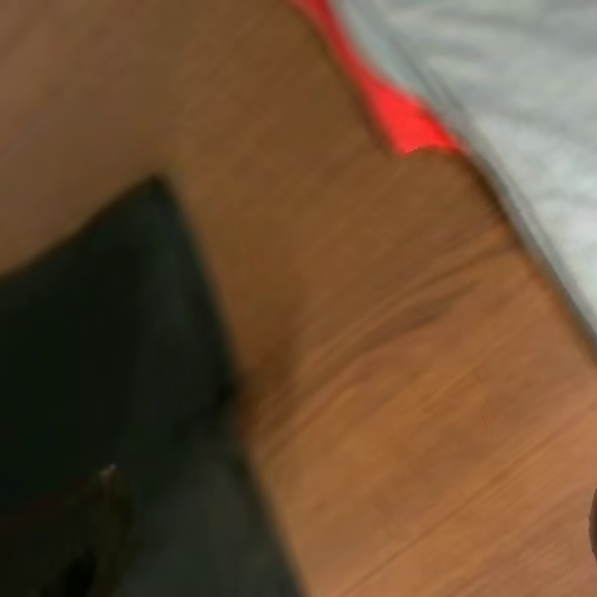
Input: Along the direction of approach, how far does the red garment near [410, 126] lie ahead of the tips in centimetres? Format: JSON
Output: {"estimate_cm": 19.4}
Input: What is the up/down distance the TCP must travel in the tool frame to align with the red garment in centimetres? Format: JSON Use signs: + is down.
Output: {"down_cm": -3.9}
Input: How much reach is still needed along the approach axis to get level with the black fabric near [60, 380] in centimetres? Format: JSON
Output: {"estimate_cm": 18.6}
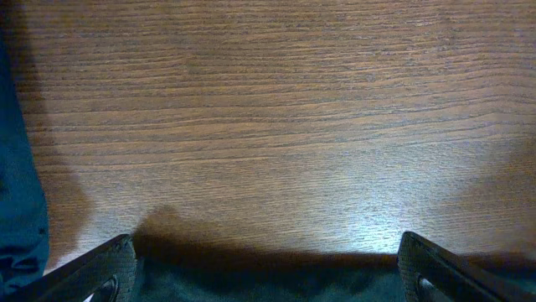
Input: Along the direction of approach, how far does the navy garment near [23, 204] lie ahead of the tips in centimetres? Format: JSON
Output: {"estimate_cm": 4.7}
